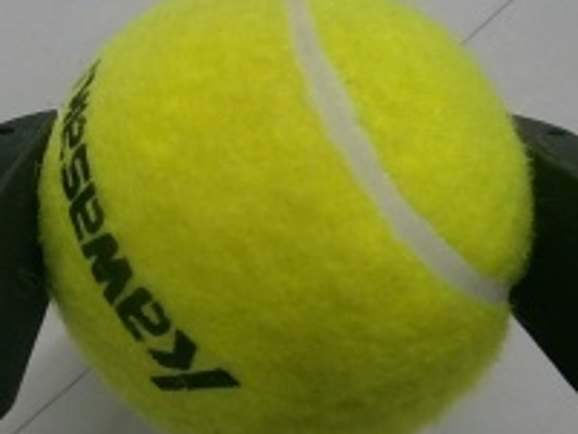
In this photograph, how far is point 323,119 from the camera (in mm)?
71

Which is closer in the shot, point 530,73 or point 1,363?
point 1,363

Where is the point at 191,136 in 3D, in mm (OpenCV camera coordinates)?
(-11, -9, 72)

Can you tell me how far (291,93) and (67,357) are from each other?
91 mm

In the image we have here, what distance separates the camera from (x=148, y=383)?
81 millimetres

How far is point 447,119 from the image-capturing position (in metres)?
0.08

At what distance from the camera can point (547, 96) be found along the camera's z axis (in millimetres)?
183

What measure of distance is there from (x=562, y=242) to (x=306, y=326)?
0.145 feet

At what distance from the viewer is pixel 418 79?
0.253 ft

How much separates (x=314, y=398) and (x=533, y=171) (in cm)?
5.1

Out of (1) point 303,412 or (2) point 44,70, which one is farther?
(2) point 44,70

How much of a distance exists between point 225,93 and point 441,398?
4.7 centimetres

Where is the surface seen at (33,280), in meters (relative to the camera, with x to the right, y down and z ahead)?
(-0.039, 0.010, 0.091)

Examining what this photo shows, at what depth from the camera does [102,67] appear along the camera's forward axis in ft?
0.27

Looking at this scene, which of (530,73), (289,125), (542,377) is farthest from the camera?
(530,73)

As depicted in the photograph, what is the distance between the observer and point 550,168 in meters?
0.10

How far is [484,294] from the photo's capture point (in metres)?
0.08

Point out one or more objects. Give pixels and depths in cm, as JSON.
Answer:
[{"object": "yellow tennis ball", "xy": [283, 217], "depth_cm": 6.9}]
